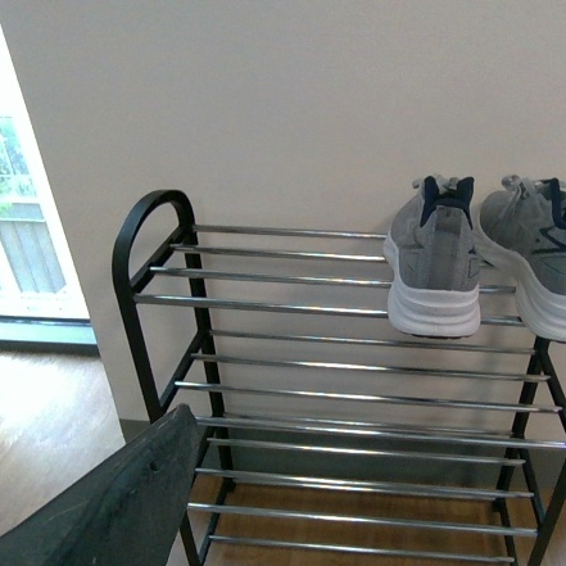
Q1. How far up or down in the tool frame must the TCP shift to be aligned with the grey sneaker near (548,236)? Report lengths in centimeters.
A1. down: 8.3 cm

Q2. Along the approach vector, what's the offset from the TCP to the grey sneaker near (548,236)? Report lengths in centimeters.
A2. around 31.3 cm

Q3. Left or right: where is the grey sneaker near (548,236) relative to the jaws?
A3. right

